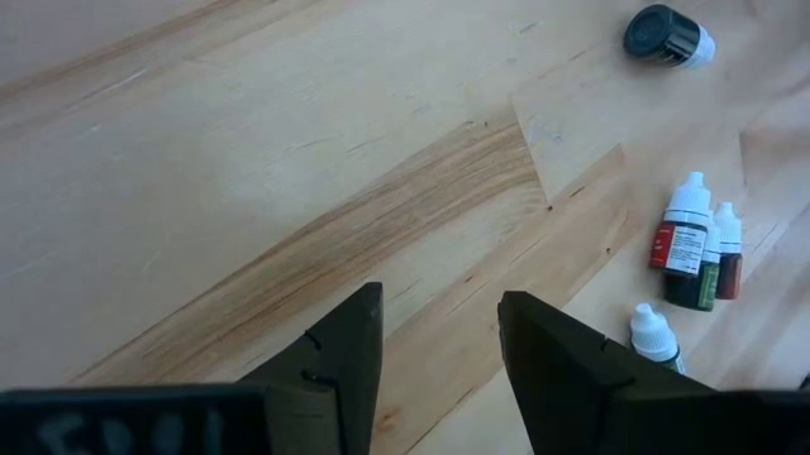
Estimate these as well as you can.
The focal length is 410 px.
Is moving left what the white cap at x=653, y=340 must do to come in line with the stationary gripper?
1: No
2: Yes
2

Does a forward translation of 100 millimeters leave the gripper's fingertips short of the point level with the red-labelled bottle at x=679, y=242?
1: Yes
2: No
2

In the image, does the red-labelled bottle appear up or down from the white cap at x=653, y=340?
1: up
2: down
1

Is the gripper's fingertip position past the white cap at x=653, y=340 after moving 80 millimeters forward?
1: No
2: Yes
2

